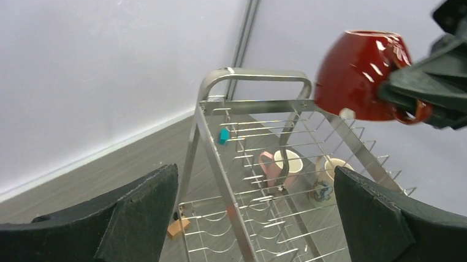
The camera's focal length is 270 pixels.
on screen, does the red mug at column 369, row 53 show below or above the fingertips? above
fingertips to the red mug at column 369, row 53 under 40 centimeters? yes
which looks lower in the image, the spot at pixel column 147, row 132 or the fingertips the fingertips
